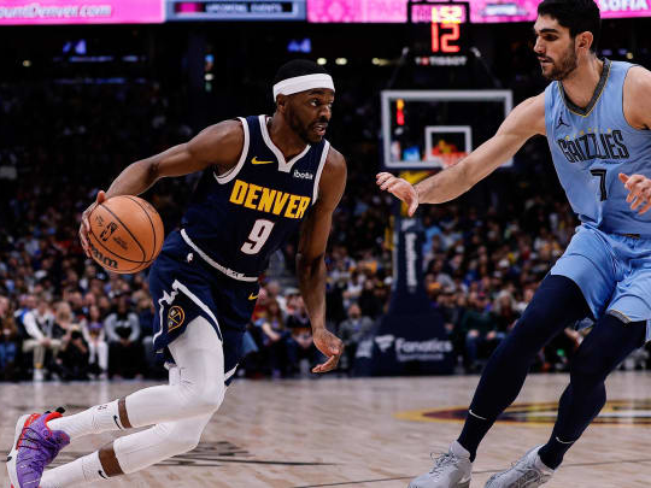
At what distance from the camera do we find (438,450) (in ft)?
21.7

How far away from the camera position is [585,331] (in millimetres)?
15400

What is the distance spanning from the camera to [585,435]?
721 cm

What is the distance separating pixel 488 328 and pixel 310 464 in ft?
32.0

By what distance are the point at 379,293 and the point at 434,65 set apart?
4086 millimetres

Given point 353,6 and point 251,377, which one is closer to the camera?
point 251,377

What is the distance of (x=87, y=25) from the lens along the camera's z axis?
26365 mm

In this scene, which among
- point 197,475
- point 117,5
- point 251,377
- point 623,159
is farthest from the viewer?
point 117,5

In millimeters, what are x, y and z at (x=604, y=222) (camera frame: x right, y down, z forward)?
(1084, -84, 4147)

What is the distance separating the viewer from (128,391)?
473 inches

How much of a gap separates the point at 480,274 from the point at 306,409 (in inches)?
321

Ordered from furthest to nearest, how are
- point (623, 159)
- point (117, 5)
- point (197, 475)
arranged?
1. point (117, 5)
2. point (197, 475)
3. point (623, 159)

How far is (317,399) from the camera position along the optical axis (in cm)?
1077

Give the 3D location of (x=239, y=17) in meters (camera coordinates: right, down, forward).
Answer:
(-1.69, -4.43, 20.59)

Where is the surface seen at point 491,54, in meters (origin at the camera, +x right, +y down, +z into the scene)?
(3.94, -4.50, 25.25)

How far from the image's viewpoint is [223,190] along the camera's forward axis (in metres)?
4.42

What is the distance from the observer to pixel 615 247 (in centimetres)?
408

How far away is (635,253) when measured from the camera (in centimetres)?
403

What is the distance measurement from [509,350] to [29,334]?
444 inches

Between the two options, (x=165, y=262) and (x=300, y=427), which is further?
(x=300, y=427)

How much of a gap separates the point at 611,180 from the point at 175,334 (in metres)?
1.81

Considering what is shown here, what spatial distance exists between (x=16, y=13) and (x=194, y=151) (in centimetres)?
1855

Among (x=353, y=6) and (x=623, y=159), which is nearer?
(x=623, y=159)
